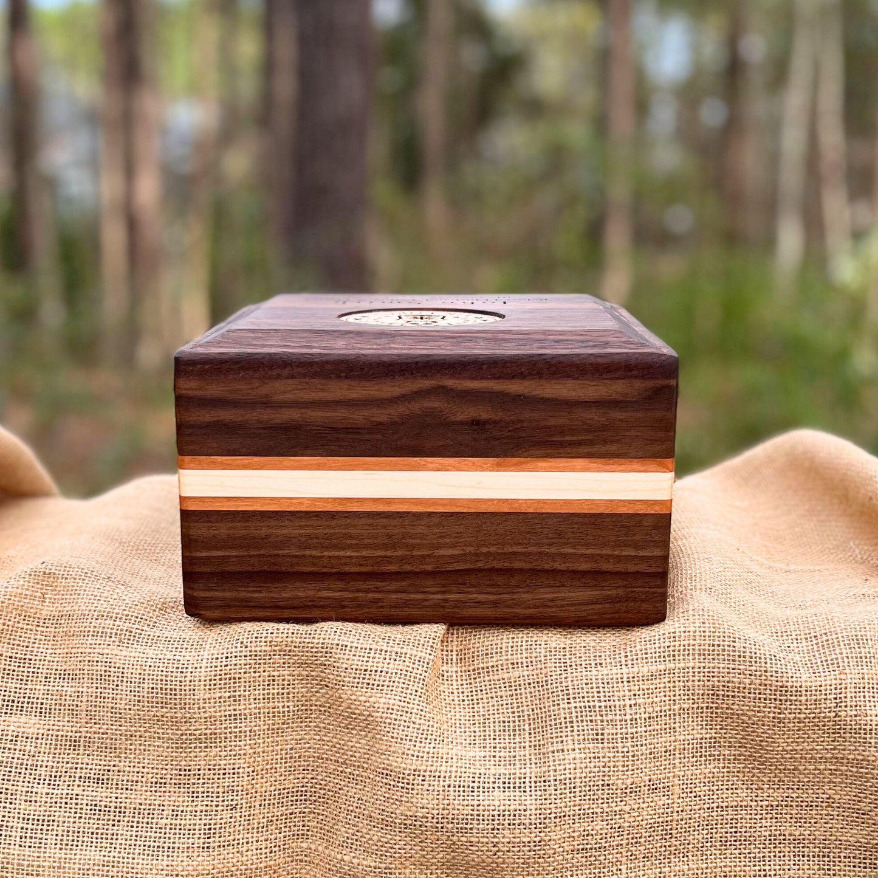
Depth reading at the wooden urn box @ (x=428, y=463)? Give it in mm. Reply in plain English. Answer: 624 mm.
The wooden urn box @ (x=428, y=463) from the circular inlay medallion @ (x=420, y=317), distance? Give it in mm. Reply in plain English. Answer: It comes to 110 mm.
Say how far the point at (x=650, y=427) is from the point at (x=254, y=514). Give it in mm. Reply in plain English. Answer: Around 172 mm.
